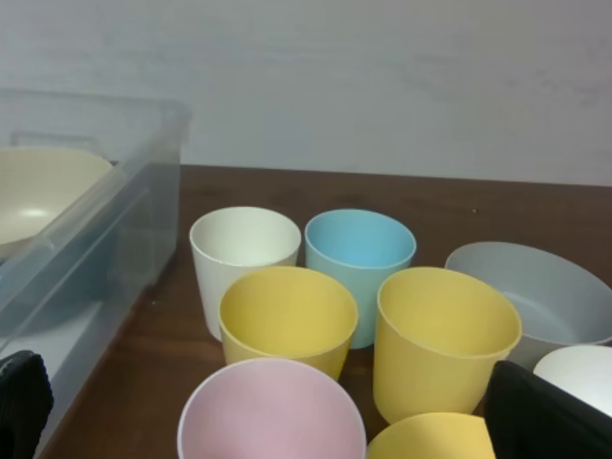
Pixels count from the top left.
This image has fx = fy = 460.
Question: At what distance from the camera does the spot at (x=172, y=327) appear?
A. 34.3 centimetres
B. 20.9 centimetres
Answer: A

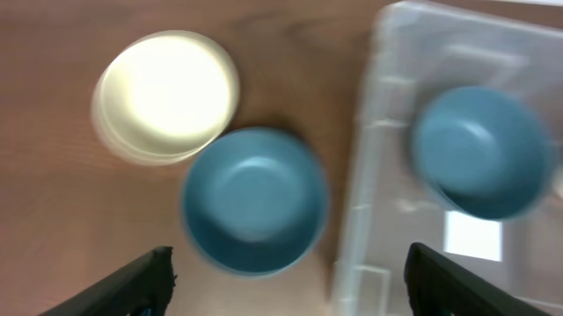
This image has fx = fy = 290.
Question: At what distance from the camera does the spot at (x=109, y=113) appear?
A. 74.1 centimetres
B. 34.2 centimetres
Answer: B

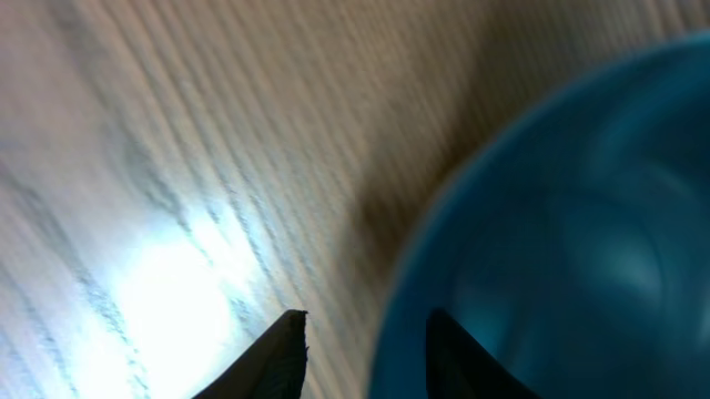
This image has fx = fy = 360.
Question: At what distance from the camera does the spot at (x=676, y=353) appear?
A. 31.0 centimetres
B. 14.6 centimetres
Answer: B

